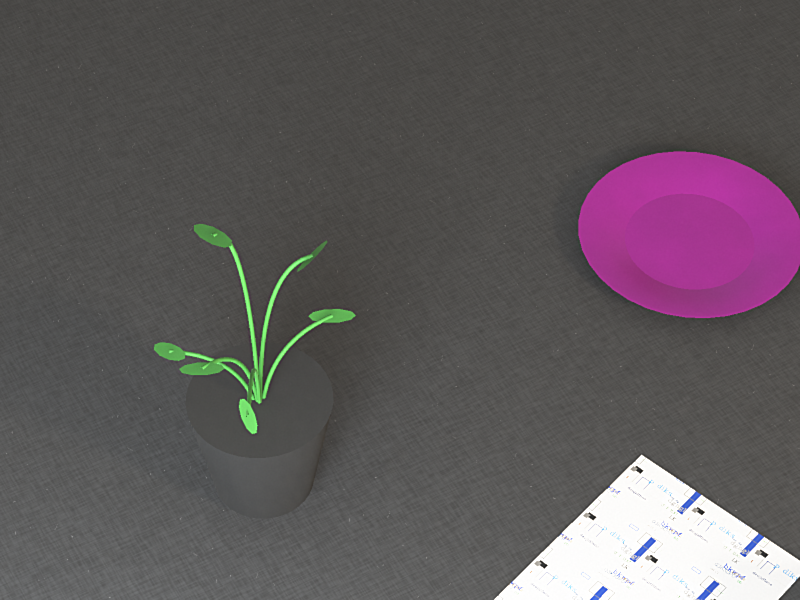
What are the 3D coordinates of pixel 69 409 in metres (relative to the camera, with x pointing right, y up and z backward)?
(-0.349, -0.116, -2.446)

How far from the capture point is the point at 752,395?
246.6 centimetres

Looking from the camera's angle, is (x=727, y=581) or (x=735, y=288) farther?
(x=735, y=288)

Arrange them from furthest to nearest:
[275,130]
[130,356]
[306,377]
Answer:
[275,130] → [130,356] → [306,377]

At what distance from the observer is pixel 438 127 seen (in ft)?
8.940

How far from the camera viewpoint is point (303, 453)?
226.8 centimetres

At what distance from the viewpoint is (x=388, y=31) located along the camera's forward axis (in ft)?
9.292

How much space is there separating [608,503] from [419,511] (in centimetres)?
19.4

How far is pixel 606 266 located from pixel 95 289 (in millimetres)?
565

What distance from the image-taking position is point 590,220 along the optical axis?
2.608m

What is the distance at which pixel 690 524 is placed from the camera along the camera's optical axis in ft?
7.730

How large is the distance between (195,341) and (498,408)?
0.338 meters

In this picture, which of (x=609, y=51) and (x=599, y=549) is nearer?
(x=599, y=549)

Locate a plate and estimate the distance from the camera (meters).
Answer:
(690, 234), 2.612 meters

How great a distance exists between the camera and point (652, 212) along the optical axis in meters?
2.633

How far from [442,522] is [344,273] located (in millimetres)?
353

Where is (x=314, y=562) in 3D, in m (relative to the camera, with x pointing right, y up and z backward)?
(-0.086, -0.263, -2.322)

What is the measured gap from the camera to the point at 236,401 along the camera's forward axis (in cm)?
228.8
